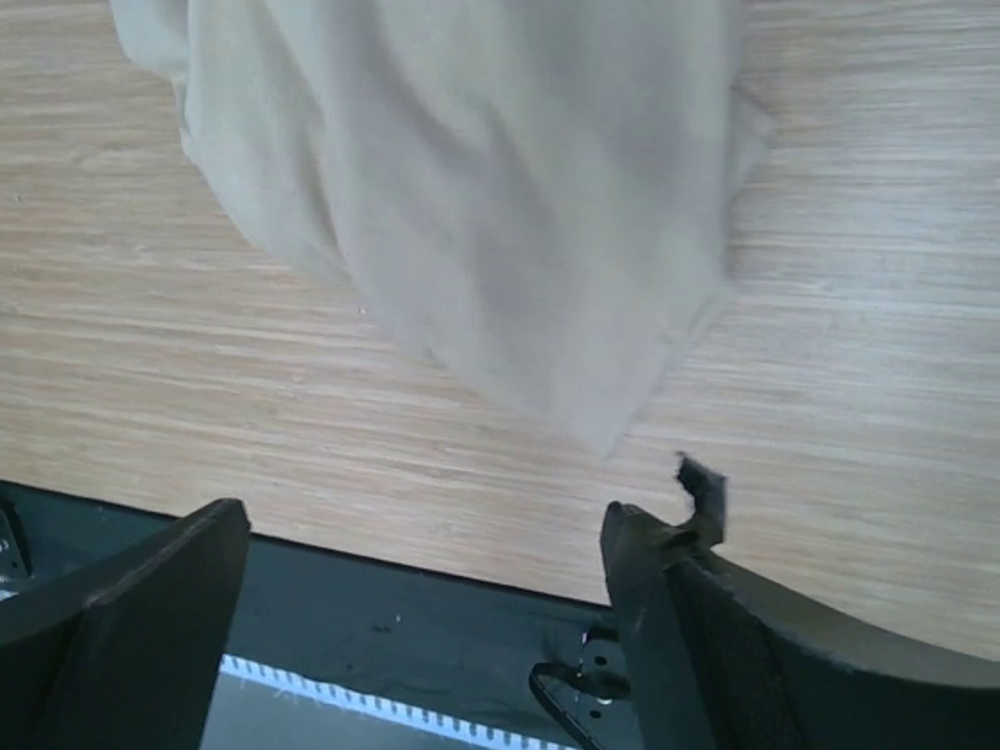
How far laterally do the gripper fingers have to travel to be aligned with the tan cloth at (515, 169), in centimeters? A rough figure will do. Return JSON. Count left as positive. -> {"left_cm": -3}
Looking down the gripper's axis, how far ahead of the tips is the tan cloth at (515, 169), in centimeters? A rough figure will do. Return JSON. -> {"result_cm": 17}
